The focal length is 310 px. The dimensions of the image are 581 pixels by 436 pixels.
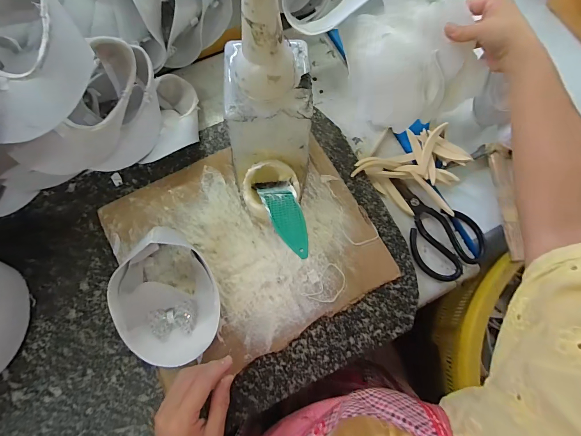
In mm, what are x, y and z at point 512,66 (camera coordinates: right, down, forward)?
(249, -170, 343)

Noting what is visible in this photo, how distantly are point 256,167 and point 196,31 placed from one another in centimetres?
26.9

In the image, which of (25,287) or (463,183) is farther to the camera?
(463,183)

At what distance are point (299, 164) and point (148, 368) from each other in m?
0.32

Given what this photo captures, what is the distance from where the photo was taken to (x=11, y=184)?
41.6 cm

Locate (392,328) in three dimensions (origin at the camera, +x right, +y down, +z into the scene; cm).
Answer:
(13.3, 14.3, 41.4)

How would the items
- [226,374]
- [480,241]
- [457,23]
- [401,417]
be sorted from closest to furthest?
[401,417], [226,374], [457,23], [480,241]

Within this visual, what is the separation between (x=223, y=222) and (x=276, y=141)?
134 millimetres

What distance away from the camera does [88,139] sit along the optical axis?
0.36m

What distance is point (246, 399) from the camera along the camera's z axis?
15.30 inches

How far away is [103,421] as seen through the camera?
1.238 ft

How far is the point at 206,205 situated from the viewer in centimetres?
43.2

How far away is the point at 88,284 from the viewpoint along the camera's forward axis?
1.351 feet

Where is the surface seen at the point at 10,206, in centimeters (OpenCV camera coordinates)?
(-39.4, -1.8, 42.9)

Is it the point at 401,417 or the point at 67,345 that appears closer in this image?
the point at 401,417

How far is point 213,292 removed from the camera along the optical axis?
38.6cm

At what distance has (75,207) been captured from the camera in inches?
17.02

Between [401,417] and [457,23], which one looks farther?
[457,23]

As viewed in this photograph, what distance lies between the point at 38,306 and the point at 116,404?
16.2 cm

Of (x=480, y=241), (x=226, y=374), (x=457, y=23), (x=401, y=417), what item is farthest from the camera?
(x=480, y=241)

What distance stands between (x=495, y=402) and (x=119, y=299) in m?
0.38

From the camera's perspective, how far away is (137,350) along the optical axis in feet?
1.25

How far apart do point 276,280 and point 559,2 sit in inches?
28.42
